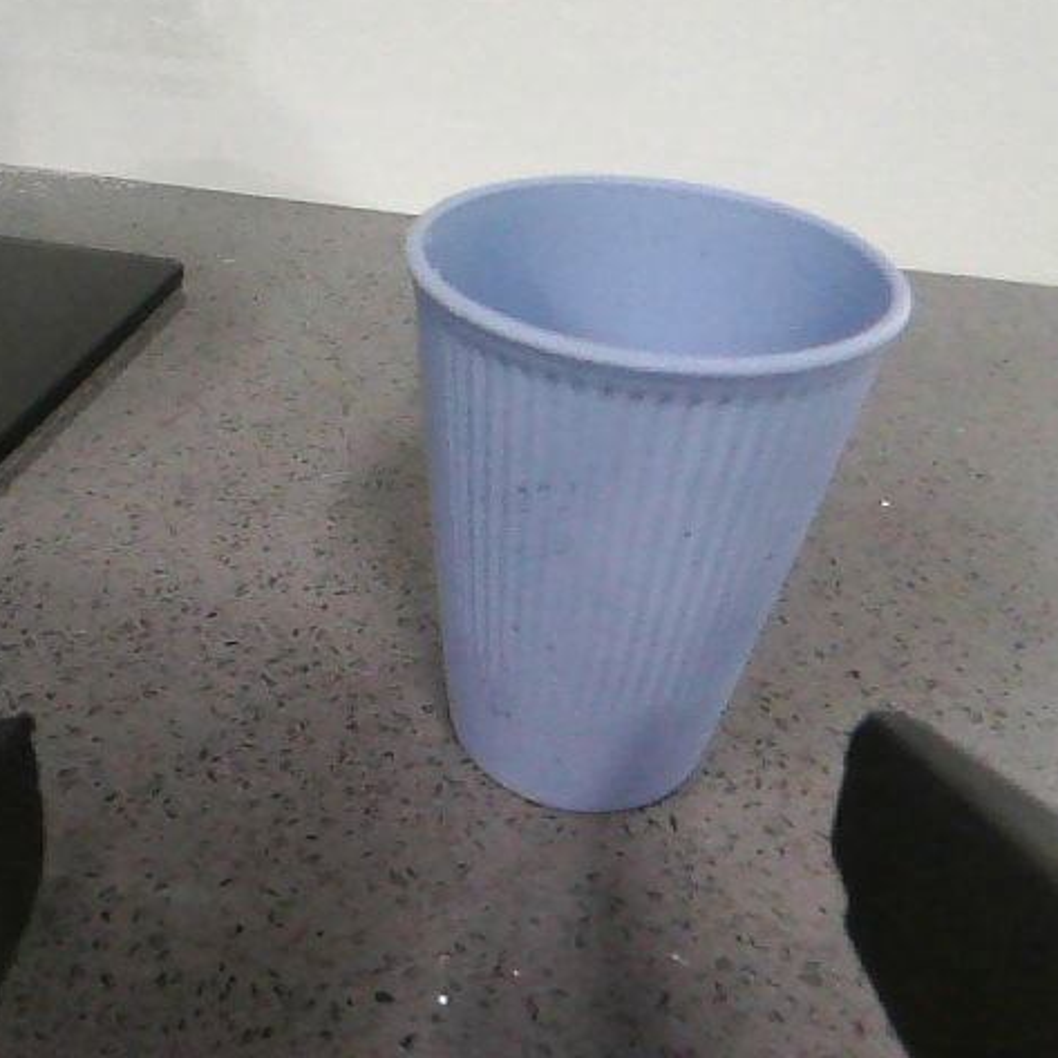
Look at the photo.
the pale blue ribbed cup located at (620, 466) overall length (inches)	4.4
width of the pale blue ribbed cup located at (620, 466) (inches)	2.7
